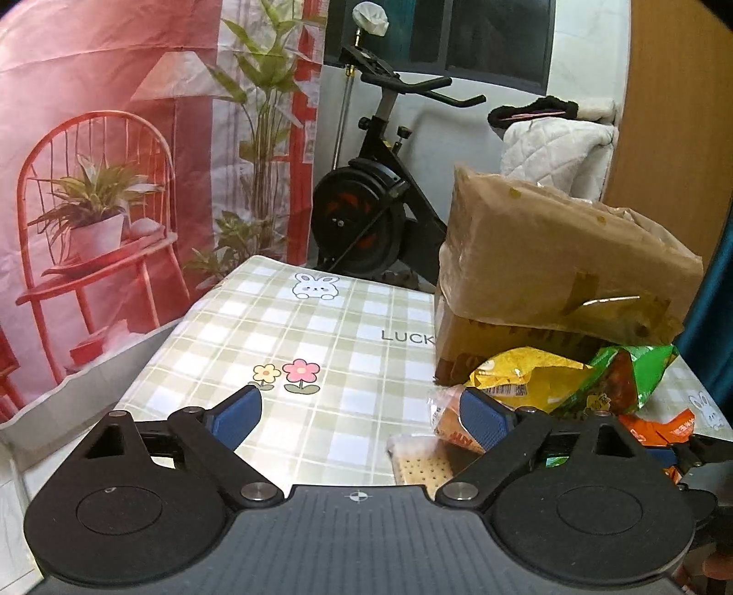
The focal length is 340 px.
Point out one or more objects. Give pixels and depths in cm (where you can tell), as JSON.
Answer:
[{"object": "orange bag", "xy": [664, 429]}, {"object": "cracker pack", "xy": [418, 462], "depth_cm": 26.8}]

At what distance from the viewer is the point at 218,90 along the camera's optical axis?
2.248 feet

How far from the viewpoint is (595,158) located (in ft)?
2.264

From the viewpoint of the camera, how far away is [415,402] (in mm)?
354

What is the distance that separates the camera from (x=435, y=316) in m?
0.476

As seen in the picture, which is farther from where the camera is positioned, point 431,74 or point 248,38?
point 431,74

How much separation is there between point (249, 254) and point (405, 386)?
813mm

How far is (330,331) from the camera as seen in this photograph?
1.452ft

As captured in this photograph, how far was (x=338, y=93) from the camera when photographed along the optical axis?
4.667 ft

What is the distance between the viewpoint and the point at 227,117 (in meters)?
0.750

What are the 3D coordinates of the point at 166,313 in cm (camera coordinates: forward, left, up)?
(85.0, 54.5, -0.8)

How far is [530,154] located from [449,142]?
614 mm

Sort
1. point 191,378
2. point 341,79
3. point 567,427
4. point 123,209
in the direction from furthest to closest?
point 341,79 → point 123,209 → point 191,378 → point 567,427

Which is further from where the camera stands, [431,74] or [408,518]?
[431,74]

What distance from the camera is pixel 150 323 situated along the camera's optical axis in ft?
2.671

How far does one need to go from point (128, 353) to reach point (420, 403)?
0.803m

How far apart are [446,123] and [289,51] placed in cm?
75.9

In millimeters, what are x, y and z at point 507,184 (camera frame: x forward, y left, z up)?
(258, -124, 107)
